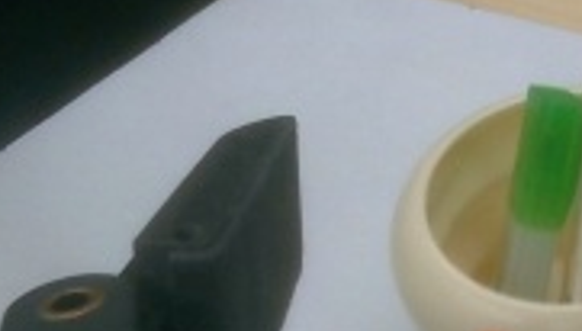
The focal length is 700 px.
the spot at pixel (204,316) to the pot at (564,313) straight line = 11 centimeters
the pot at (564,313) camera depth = 16 centimeters
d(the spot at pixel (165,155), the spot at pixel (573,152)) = 28 centimeters
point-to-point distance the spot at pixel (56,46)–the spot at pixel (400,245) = 45 centimeters
